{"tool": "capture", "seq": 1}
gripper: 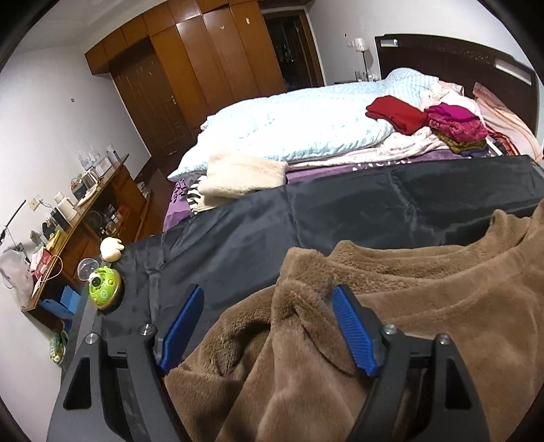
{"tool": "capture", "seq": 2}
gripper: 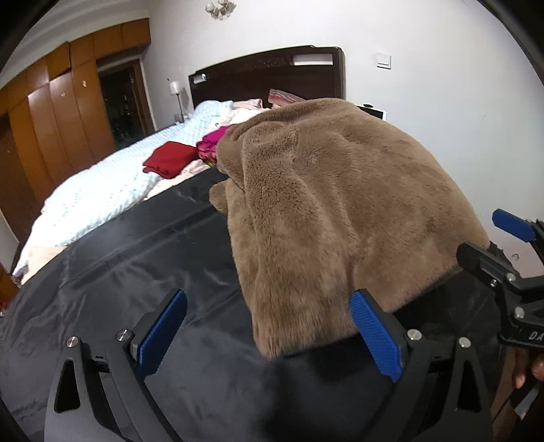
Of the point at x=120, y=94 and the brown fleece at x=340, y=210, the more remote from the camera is the point at x=120, y=94.
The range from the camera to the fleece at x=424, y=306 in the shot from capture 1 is twelve centimetres.
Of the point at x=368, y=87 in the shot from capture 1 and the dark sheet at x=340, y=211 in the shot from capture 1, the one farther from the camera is the point at x=368, y=87 in the shot from capture 1.
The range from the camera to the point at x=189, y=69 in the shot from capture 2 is one hundred seventy-three centimetres.
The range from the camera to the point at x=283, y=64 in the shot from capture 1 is three hundred fifteen centimetres.
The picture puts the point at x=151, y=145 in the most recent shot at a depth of one hundred thirty-one centimetres.
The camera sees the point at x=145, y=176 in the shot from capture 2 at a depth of ninety centimetres.
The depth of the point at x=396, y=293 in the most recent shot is twelve centimetres.
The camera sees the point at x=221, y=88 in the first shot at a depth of two hundred thirty-three centimetres.
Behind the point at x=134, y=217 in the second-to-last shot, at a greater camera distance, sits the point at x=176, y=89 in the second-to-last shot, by forty-seven centimetres.
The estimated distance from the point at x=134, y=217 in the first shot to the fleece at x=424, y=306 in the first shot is two hundred fifteen centimetres.
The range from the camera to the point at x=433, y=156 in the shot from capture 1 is sixty-one centimetres.
